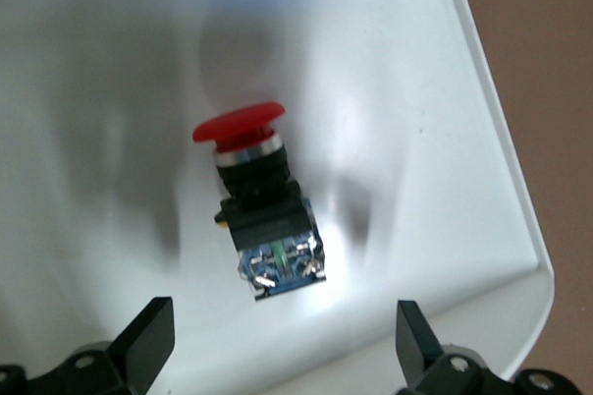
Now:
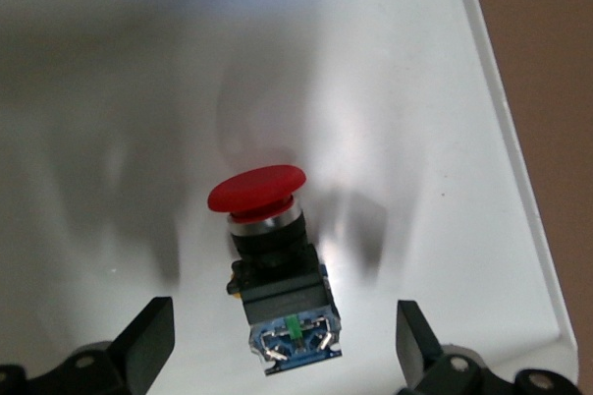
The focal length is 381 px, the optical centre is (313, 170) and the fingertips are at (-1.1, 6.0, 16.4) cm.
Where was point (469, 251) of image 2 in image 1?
[449, 187]
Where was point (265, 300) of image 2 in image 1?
[251, 228]
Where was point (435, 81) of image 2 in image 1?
[409, 18]
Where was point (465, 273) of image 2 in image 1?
[447, 210]
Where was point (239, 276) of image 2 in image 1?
[226, 209]
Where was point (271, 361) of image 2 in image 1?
[260, 288]
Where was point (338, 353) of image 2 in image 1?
[322, 278]
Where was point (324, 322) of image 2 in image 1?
[308, 249]
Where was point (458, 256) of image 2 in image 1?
[438, 193]
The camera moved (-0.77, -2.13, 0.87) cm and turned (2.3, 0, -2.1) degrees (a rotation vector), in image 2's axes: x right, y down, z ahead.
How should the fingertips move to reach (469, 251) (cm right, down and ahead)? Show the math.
Same point in image 1: (449, 187)
Lens distortion: small
Without the rotation = (449, 187) rotated by (-2.3, 0, 2.1) degrees = (448, 207)
Parallax in y = 207 - 251 = -44 px
Pixels from centre = 207 - 170 = 37 px
Depth = (focal length · move down - pixels from centre · move ahead) / parallax = (381 · (-2.13) - 37 · 0.87) / (-44) = (-811.53 - 32.19) / (-44) = -843.72 / (-44) = 19.2 cm
Right of the camera = (x - centre x) · depth / focal length = (469 - 313) · 19.2 / 381 = 7.9 cm
Down from the camera = (y - centre y) · depth / focal length = (251 - 170) · 19.2 / 381 = 4.1 cm
From the fingertips = (right, down, depth) - fingertips = (7.9, 4.1, 19.2) - (-1.1, 6.0, 16.4) = (9.0, -1.9, 2.8) cm
Between the fingers? no
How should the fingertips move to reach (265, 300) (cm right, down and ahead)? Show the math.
Same point in image 1: (251, 228)
Lens distortion: small
Without the rotation = (251, 228) rotated by (-2.3, 0, 2.1) degrees = (248, 241)
Parallax in y = 241 - 300 = -59 px
Pixels from centre = 241 - 170 = 71 px
Depth = (focal length · move down - pixels from centre · move ahead) / parallax = (381 · (-2.13) - 71 · 0.87) / (-59) = (-811.53 - 61.77) / (-59) = -873.3 / (-59) = 14.8 cm
Right of the camera = (x - centre x) · depth / focal length = (265 - 313) · 14.8 / 381 = -1.9 cm
Down from the camera = (y - centre y) · depth / focal length = (300 - 170) · 14.8 / 381 = 5.0 cm
From the fingertips = (right, down, depth) - fingertips = (-1.9, 5.0, 14.8) - (-1.1, 6.0, 16.4) = (-0.8, -1.0, -1.6) cm
Between the fingers? maybe
